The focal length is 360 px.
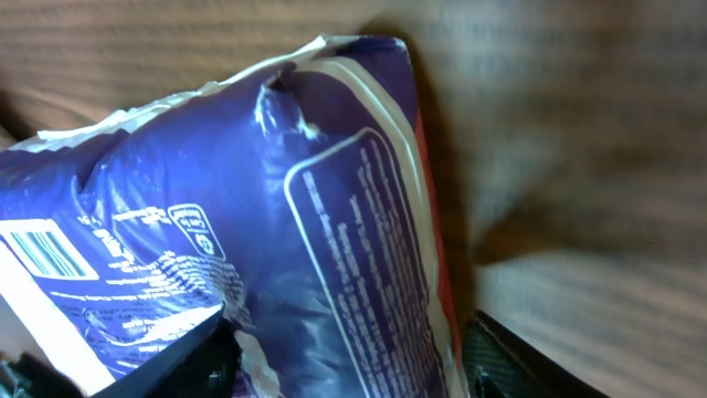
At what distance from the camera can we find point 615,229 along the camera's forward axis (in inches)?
3.40

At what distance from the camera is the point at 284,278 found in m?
0.068

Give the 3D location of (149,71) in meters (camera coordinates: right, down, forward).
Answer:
(-0.072, -0.045, 0.127)

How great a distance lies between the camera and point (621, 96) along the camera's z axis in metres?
0.074

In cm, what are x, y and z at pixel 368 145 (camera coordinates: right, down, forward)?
(0.3, -0.9, 6.4)

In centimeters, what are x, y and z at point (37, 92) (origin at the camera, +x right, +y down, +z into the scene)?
(-14.4, -4.8, 16.3)

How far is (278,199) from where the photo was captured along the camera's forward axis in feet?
0.203

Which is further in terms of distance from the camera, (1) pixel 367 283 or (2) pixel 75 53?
(2) pixel 75 53

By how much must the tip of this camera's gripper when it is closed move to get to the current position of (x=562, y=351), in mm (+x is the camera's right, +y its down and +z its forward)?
(65, 12, 14)

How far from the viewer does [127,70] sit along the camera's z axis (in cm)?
13.2

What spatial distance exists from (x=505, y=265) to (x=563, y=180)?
0.030m

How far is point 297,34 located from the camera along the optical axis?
9.8 centimetres

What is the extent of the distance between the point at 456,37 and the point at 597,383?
0.110 meters

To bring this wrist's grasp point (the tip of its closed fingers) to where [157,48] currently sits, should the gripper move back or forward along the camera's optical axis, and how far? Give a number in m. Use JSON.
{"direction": "forward", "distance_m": 0.026}

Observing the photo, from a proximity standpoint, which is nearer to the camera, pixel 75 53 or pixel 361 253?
pixel 361 253

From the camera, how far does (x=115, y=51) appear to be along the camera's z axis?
5.11 inches

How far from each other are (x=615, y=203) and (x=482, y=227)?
0.103 feet

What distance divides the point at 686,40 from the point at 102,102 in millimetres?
184

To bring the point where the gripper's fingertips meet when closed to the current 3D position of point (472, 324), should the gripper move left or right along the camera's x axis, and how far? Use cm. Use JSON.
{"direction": "right", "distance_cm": 3.1}

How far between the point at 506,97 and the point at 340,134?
0.046m

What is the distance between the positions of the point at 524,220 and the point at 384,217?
0.156 feet

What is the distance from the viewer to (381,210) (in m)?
0.068

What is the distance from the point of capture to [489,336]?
0.078 m

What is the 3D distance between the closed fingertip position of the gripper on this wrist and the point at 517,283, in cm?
5.1

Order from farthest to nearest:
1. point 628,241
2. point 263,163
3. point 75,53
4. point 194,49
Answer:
point 75,53
point 194,49
point 628,241
point 263,163

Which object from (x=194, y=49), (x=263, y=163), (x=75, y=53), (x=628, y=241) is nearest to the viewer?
(x=263, y=163)

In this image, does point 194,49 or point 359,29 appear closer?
point 359,29
